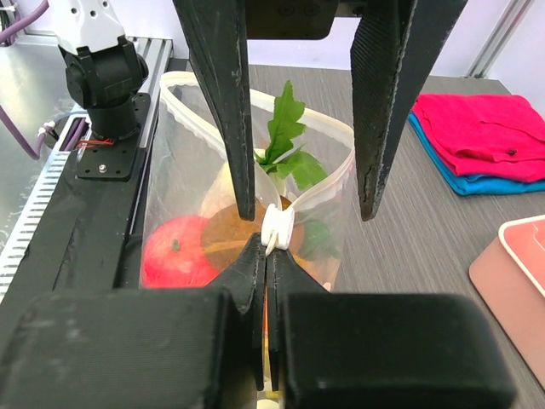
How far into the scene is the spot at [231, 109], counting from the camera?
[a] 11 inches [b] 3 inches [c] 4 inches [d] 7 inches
[c] 4 inches
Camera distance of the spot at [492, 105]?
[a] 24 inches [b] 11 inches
[a] 24 inches
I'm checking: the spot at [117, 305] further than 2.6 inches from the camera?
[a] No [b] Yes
[a] No
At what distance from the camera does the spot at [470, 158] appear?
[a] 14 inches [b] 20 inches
[b] 20 inches
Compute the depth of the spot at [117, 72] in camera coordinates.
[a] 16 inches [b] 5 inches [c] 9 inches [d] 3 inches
[a] 16 inches
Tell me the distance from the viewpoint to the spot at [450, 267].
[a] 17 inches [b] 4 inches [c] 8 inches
[a] 17 inches
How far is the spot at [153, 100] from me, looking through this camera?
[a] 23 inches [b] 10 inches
[a] 23 inches
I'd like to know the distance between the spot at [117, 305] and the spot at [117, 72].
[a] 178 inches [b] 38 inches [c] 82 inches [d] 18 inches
[d] 18 inches
